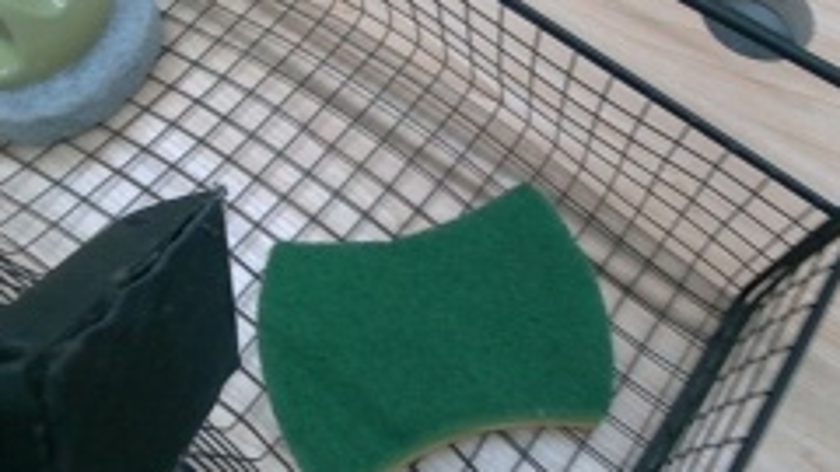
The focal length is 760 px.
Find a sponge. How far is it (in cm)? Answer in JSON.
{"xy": [432, 330], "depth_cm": 22.0}
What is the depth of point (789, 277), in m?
0.253
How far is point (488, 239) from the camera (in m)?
0.234
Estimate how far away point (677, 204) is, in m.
0.275
